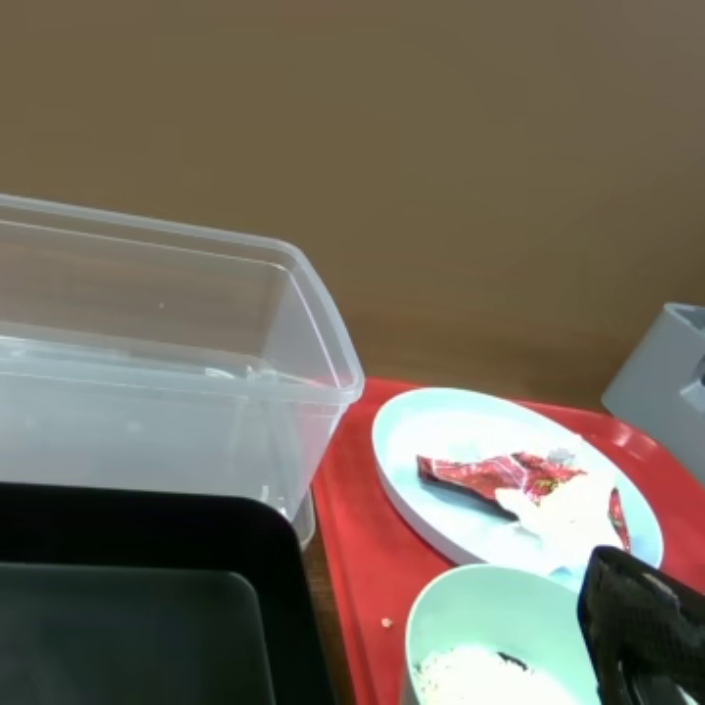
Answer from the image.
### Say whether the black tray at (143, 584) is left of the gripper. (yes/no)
Yes

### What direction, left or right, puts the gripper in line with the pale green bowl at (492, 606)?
right

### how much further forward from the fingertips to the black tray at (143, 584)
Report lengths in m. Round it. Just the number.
0.14

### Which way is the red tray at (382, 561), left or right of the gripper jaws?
right

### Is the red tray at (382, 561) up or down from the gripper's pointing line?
down

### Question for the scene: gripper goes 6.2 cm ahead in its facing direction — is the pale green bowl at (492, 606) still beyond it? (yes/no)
Yes

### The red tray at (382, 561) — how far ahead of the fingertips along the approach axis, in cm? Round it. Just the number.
19

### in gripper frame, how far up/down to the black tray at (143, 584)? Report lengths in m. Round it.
down by 0.15

